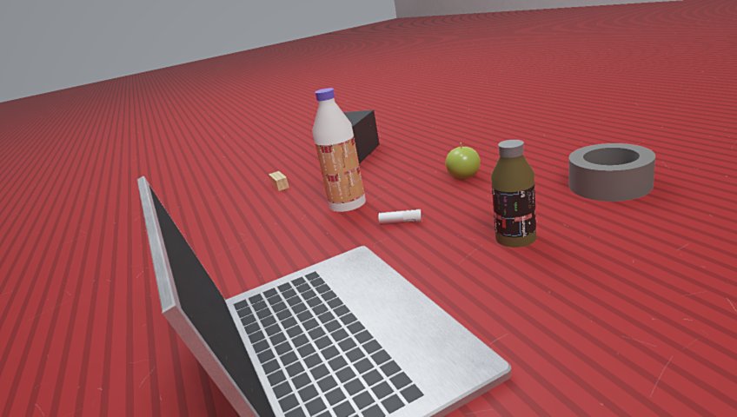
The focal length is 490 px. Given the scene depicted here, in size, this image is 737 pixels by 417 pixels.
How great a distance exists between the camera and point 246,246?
0.774 metres

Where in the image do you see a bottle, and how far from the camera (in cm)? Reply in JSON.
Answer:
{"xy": [514, 196], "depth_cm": 60.4}

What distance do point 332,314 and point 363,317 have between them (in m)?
0.038

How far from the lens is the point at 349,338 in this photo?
503 millimetres

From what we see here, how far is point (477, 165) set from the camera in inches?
33.35

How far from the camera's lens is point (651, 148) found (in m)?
0.852

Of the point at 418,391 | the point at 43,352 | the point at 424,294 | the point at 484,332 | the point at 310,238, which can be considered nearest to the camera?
the point at 418,391

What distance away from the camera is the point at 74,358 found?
0.577m

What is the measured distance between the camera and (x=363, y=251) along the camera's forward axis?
66.8 cm

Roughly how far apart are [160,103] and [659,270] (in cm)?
238.3

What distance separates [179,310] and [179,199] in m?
0.819

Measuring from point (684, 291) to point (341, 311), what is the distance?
0.359 meters

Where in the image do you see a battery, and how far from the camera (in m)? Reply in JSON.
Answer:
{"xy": [400, 217], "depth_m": 0.744}

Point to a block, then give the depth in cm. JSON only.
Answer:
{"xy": [279, 181], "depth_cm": 97.5}

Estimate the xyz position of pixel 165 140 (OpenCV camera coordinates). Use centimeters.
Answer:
(-66.9, -22.5, 160.8)

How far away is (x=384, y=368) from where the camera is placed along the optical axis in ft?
1.491

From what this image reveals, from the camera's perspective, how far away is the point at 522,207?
609 mm

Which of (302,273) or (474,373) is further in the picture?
(302,273)

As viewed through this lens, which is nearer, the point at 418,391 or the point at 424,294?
the point at 418,391

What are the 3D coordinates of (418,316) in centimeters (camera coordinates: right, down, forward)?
(5.3, 11.5, 51.8)
